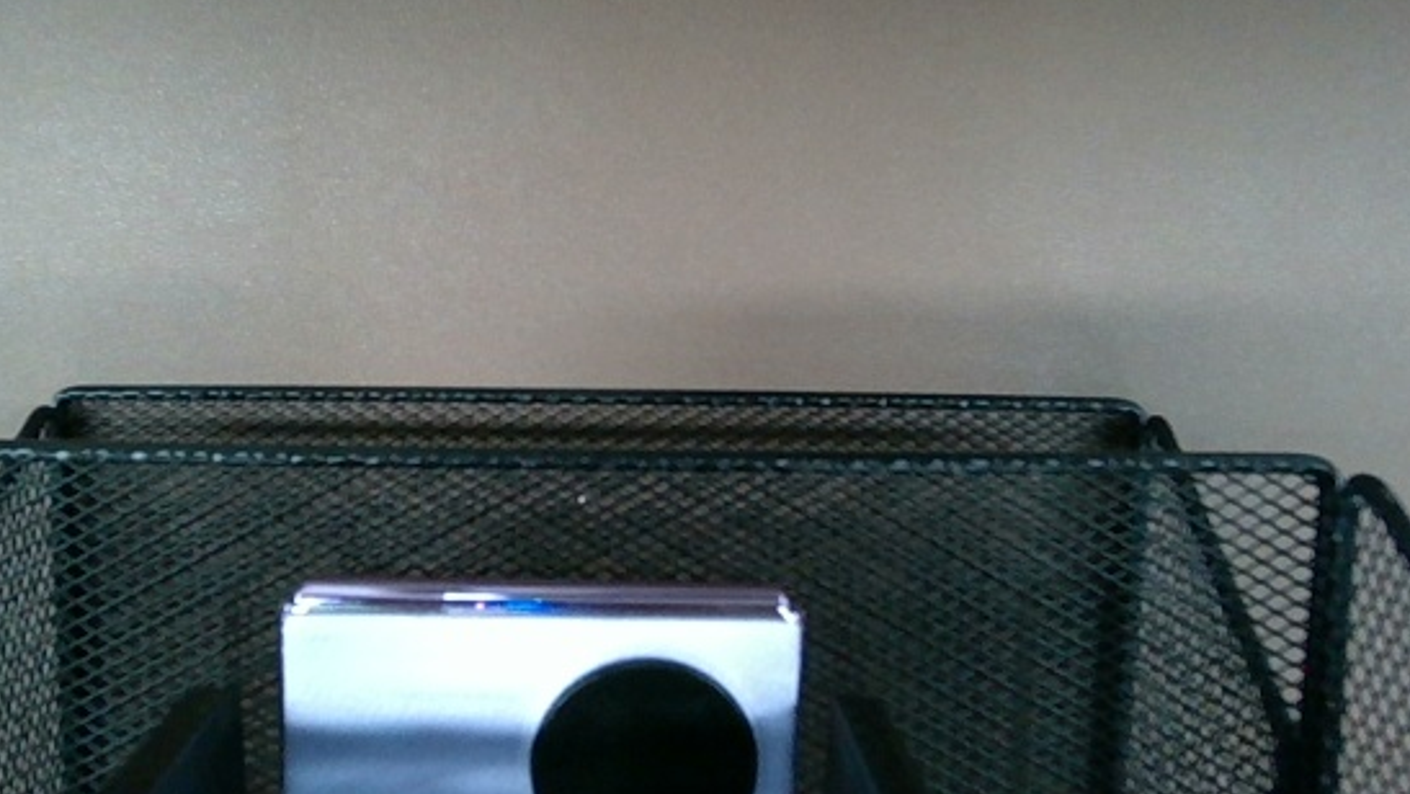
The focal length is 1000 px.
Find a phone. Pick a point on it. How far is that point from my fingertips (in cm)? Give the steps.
Where the fingertips would meet: pixel (544, 720), depth: about 16.4 cm
Phone: pixel (426, 769), depth: about 13.9 cm
Forward = object depth - fingertip depth = 13.9 - 16.4 = -2.5 cm
Right of the fingertips: about -1.5 cm
Down from the fingertips: about -0.2 cm
Total distance = sqrt(forward^2 + right^2 + down^2) = sqrt((-2.5)^2 + (-1.5)^2 + (-0.2)^2) = 2.9 cm
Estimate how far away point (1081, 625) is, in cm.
22.3
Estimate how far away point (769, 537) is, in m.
0.22
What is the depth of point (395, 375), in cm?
22.2
